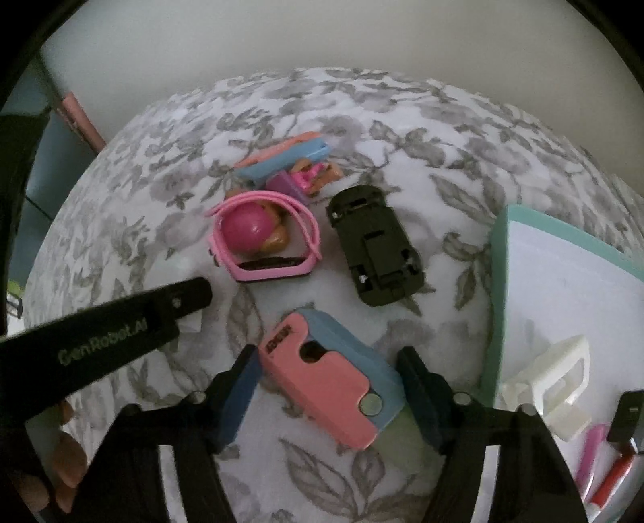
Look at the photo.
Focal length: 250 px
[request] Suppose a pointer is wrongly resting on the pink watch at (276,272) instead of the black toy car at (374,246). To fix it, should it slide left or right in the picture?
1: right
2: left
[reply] 1: right
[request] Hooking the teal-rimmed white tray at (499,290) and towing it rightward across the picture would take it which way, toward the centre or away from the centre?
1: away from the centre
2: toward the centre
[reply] 1: away from the centre
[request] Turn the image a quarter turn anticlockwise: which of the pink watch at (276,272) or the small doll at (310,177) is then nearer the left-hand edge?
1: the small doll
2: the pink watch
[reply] 1: the small doll
